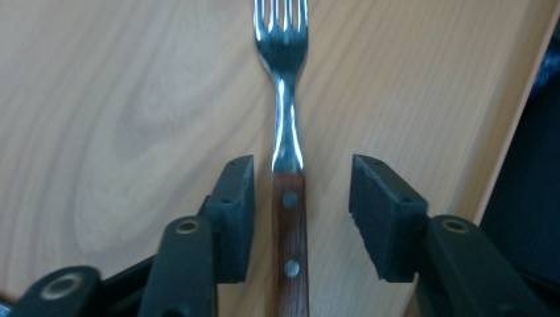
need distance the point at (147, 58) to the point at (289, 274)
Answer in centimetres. 10.3
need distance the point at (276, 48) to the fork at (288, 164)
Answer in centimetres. 5.6
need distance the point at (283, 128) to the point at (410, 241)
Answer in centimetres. 6.8
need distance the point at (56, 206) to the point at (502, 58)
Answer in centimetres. 21.5
